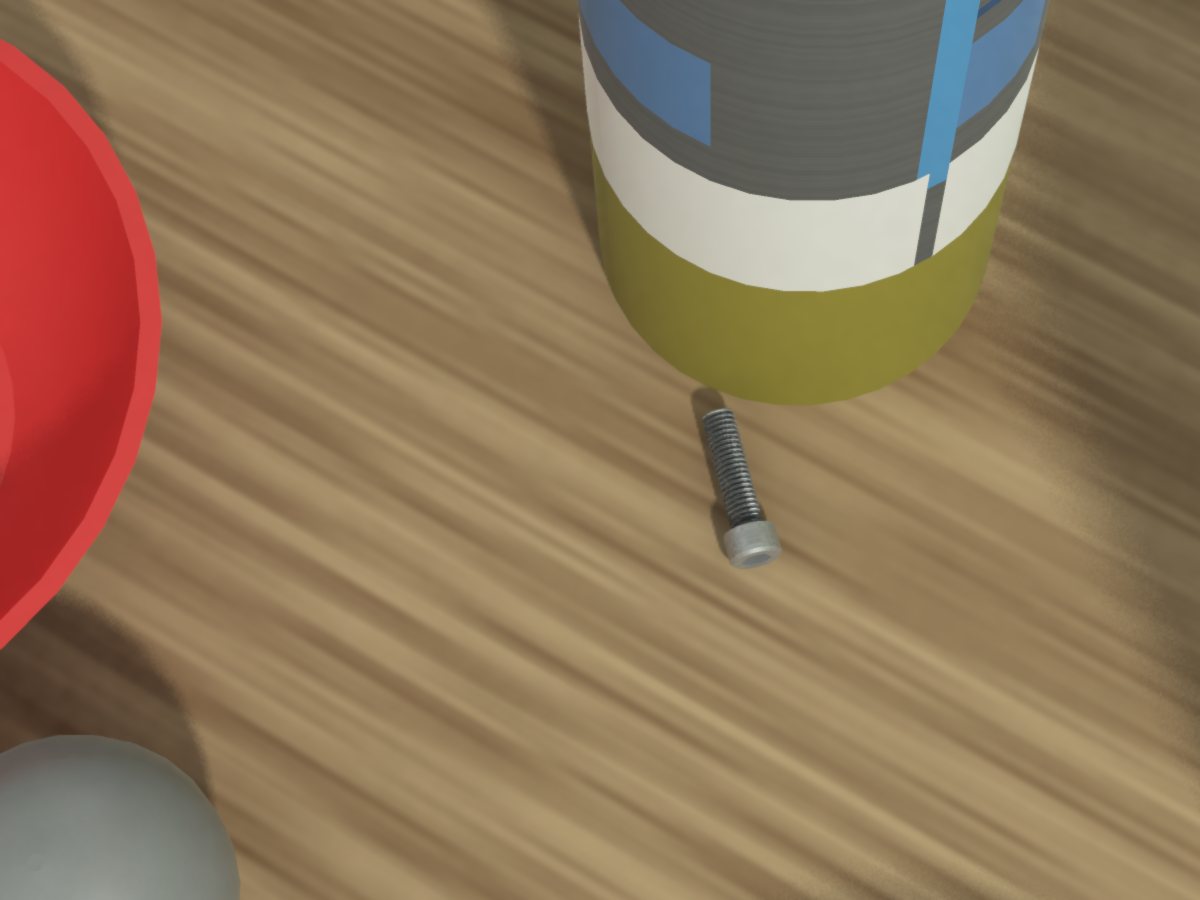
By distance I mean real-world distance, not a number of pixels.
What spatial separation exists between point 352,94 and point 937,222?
0.364ft

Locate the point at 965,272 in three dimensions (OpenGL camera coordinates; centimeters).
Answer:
(5.2, 2.5, -36.0)

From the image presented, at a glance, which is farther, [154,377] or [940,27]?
[154,377]

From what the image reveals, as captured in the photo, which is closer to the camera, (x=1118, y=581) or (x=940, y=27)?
(x=940, y=27)

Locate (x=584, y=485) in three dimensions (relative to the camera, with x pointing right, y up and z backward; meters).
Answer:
(-0.002, -0.005, -0.374)

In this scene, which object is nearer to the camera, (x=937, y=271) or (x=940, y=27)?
(x=940, y=27)

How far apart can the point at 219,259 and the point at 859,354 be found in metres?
0.101

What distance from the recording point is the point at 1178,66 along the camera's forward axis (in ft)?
1.300

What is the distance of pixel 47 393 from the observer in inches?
14.73

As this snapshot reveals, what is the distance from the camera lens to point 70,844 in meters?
0.314

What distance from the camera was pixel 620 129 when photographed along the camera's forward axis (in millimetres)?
325

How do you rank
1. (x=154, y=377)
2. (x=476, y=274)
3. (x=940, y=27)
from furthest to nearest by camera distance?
1. (x=476, y=274)
2. (x=154, y=377)
3. (x=940, y=27)

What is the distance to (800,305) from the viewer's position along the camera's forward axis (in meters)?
0.345

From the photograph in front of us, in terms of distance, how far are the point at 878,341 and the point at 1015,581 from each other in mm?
40

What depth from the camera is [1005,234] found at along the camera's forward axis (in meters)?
0.387

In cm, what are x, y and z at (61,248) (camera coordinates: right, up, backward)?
(-7.9, 3.0, -37.3)

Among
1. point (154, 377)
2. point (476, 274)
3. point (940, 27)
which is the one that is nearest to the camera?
point (940, 27)

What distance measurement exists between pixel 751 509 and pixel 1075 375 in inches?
2.13

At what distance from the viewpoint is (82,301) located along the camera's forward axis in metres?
0.370

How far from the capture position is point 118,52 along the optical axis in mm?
405

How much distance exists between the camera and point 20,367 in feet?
1.243

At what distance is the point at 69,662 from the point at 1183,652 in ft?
0.526

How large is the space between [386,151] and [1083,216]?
0.356 feet
